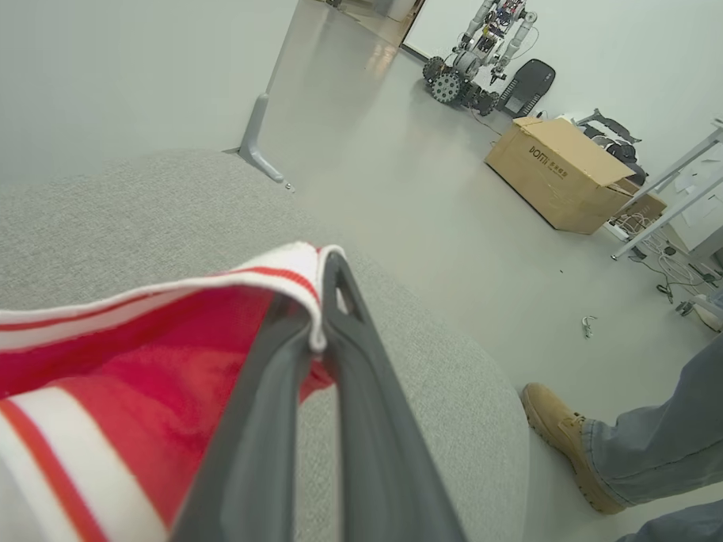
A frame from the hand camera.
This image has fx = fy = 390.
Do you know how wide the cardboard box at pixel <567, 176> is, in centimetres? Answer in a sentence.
Edge to edge, the cardboard box at pixel <567, 176> spans 41.5 cm.
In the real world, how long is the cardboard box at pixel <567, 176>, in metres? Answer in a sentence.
The longest side of the cardboard box at pixel <567, 176> is approximately 0.628 m.
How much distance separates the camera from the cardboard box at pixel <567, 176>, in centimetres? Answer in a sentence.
From where the picture was taken, the cardboard box at pixel <567, 176> is about 171.1 cm away.
